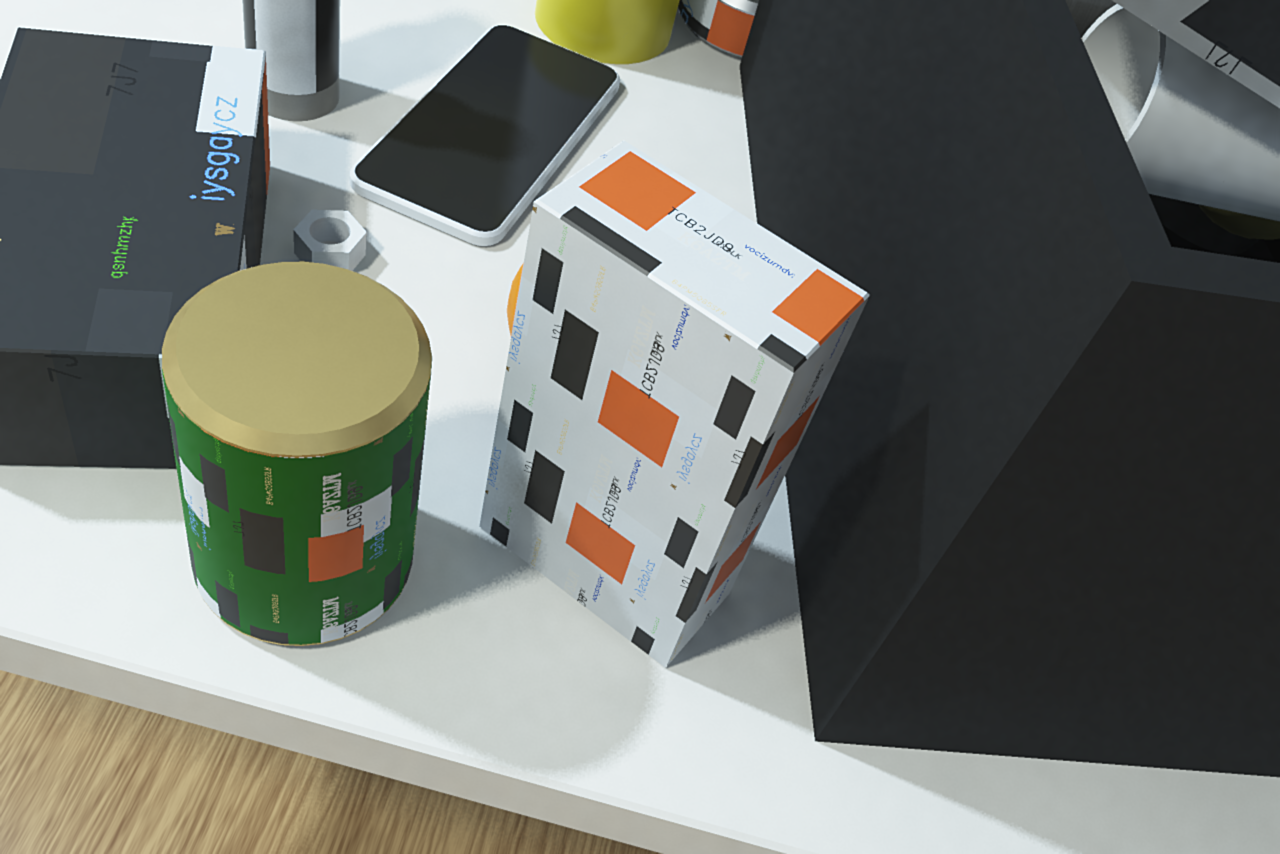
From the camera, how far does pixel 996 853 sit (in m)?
0.409

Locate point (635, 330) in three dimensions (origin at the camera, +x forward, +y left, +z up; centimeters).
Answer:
(33.8, 0.1, 2.7)

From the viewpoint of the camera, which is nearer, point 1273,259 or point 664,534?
point 664,534

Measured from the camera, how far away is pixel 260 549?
36.0cm

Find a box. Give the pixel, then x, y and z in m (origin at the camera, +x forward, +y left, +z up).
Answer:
(654, 393), at (0.349, -0.004, 0.009)

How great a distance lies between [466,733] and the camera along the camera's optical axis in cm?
39.9

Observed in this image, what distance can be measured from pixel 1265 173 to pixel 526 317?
29.1cm

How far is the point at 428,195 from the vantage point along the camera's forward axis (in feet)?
1.800

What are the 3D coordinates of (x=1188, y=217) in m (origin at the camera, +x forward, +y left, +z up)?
(0.588, -0.262, 0.100)

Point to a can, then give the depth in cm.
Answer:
[298, 446], 32.6 cm

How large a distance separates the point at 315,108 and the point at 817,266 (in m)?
0.327

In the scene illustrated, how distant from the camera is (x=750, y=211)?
0.599m

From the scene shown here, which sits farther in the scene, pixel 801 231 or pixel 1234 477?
pixel 801 231

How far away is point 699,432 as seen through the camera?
346 millimetres

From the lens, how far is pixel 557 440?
0.390m

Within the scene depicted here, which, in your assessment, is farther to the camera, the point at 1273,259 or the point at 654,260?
the point at 1273,259

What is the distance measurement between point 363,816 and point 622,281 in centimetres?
88.4

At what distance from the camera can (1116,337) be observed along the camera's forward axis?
27.0cm

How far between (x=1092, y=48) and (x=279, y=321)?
335 mm
